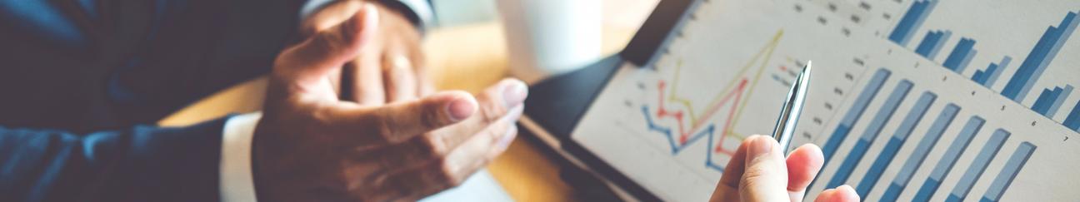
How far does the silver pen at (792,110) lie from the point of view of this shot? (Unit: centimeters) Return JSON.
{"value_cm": 42.1}

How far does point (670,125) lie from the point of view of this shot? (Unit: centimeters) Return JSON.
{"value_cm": 55.4}

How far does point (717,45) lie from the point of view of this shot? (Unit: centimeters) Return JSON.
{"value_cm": 53.8}

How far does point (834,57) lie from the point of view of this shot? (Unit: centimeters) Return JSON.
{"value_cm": 48.3}

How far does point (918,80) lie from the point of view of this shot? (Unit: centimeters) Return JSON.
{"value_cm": 45.3}

